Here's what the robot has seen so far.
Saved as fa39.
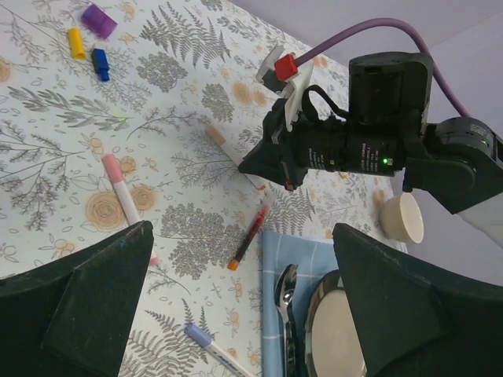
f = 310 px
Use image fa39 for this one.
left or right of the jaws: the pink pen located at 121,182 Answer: Left.
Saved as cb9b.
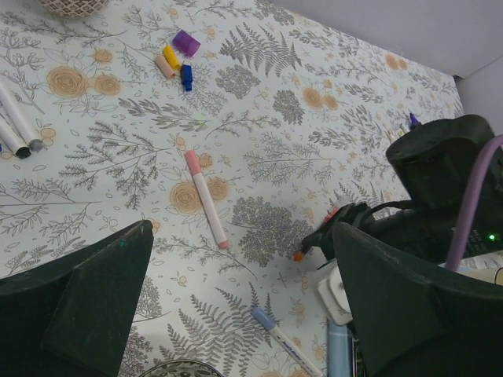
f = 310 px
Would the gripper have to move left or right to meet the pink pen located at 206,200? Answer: Left, no doubt.
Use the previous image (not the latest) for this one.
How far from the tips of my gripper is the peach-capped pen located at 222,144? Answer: The gap is 30.1 centimeters.
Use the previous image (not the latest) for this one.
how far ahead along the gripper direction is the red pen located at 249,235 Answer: About 14.2 centimeters.
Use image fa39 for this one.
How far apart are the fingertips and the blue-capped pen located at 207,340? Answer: 23.9 centimeters in a straight line.
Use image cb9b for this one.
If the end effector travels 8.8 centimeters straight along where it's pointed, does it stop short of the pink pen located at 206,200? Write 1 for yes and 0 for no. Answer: 1
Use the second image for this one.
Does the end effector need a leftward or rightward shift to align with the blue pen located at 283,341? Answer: Hmm, right.
